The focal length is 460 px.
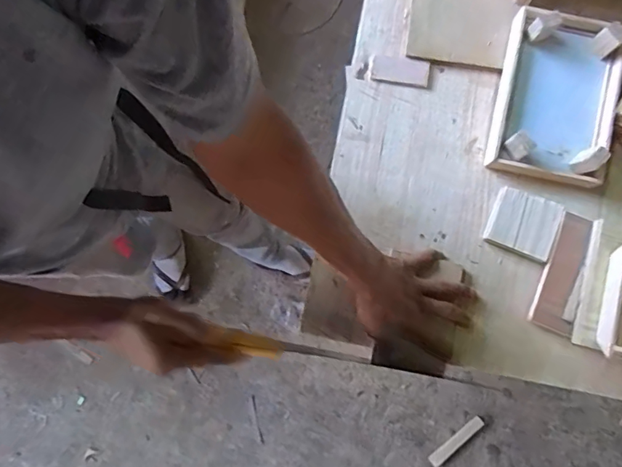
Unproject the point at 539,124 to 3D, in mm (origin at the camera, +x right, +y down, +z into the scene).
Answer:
(311, -148, 621)

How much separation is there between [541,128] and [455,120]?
114 mm

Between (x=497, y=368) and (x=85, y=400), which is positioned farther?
(x=85, y=400)

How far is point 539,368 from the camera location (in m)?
0.575

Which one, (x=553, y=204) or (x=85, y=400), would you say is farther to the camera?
(x=85, y=400)

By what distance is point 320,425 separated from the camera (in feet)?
4.390

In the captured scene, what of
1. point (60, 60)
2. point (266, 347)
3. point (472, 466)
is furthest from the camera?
point (472, 466)

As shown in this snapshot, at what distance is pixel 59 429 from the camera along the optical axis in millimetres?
1356

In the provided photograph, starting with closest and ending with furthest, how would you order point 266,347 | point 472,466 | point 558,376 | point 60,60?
point 60,60 → point 266,347 → point 558,376 → point 472,466

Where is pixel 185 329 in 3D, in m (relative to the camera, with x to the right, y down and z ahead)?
(-0.130, 0.099, 0.472)

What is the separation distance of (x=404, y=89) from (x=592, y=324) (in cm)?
37.8

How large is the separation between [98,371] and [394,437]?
91.0 centimetres

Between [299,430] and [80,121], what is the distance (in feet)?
4.022

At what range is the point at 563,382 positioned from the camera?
572 mm

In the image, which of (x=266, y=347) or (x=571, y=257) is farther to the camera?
(x=571, y=257)

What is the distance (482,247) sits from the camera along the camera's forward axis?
60.4cm

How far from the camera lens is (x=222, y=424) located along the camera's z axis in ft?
4.413

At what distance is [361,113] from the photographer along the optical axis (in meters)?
0.640

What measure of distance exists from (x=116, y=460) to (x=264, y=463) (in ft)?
1.409

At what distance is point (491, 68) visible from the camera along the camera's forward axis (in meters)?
0.639

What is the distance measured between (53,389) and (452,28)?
1.441m

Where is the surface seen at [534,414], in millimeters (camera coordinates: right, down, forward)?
(669, 543, 1368)

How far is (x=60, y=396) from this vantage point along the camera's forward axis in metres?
1.376
